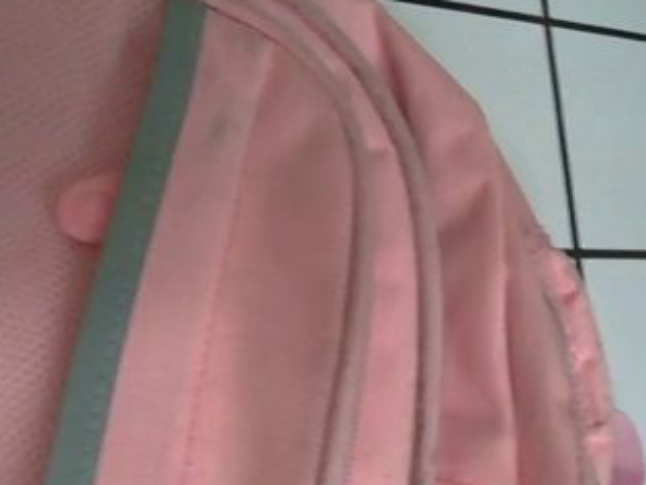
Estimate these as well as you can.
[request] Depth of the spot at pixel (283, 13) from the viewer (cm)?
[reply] 24.1 cm
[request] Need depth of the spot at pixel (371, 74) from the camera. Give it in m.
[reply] 0.244 m
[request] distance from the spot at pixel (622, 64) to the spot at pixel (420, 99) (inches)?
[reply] 5.4 in
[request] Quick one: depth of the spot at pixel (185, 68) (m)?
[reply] 0.232 m
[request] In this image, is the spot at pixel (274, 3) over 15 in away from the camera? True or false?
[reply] False
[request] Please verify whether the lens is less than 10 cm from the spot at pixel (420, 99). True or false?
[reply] False
